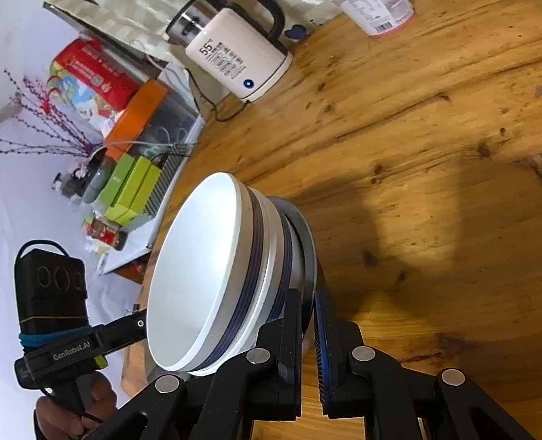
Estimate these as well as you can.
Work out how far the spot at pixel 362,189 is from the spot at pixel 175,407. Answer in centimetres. about 21.1 centimetres
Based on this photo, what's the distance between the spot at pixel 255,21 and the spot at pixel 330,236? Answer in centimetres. about 47.5 centimetres
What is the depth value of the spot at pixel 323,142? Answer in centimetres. about 30.3 centimetres
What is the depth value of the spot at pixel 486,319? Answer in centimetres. about 11.6 centimetres
